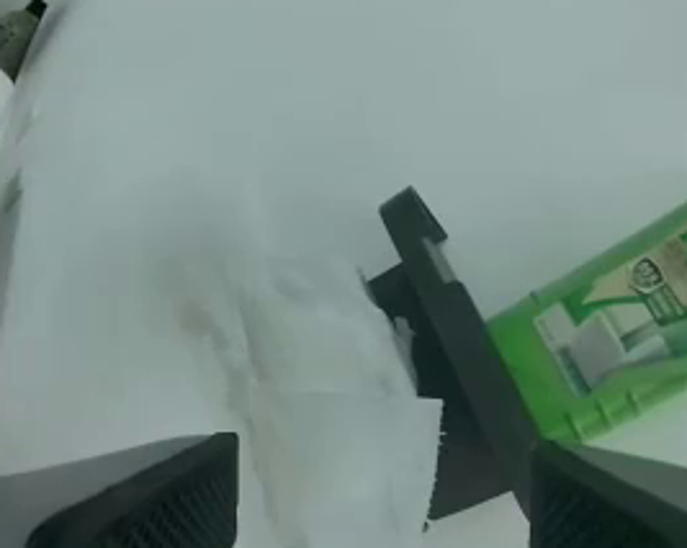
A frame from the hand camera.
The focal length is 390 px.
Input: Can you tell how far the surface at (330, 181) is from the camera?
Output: Approximately 330 millimeters.
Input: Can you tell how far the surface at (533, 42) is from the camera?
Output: Approximately 269 millimeters.
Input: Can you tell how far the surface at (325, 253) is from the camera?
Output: Approximately 312 millimeters.
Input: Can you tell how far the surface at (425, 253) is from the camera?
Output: Approximately 173 millimeters.
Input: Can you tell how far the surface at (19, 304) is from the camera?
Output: Approximately 574 millimeters.
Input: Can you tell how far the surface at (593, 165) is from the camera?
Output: Approximately 228 millimeters.
